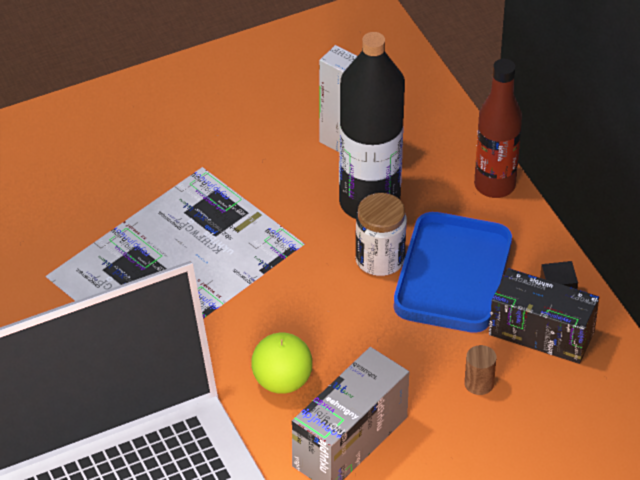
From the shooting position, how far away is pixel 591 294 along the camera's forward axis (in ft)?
10.928

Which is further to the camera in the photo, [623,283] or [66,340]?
[623,283]

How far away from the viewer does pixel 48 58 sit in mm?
4949

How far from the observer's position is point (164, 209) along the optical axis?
139.09 inches

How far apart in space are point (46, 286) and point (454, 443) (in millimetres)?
615

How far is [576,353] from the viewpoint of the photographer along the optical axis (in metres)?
3.331

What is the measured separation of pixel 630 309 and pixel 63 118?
0.965 metres

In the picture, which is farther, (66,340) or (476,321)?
(476,321)

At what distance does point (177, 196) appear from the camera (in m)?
3.550

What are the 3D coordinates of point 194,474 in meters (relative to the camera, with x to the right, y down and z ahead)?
(-0.161, 0.301, 3.205)

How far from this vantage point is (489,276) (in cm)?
344.6

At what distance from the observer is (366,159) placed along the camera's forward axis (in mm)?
3424

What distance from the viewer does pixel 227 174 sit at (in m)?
3.579

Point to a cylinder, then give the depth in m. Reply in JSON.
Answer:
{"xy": [480, 370], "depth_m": 3.271}

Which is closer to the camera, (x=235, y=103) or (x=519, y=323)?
(x=519, y=323)

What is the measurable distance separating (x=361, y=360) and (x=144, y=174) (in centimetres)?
53.2

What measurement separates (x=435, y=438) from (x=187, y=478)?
330mm

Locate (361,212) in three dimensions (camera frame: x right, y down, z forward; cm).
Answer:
(5.6, -3.7, 338.9)
